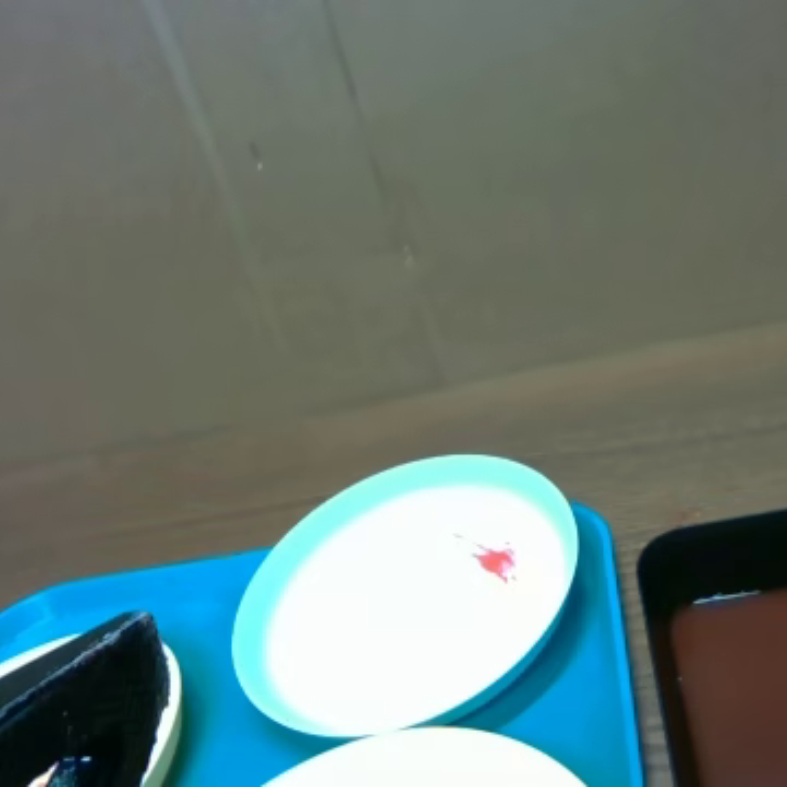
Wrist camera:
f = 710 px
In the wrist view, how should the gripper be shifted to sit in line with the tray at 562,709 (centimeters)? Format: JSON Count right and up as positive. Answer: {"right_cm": 2.6, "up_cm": -18.0}
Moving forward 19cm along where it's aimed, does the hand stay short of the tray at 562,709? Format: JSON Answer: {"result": false}
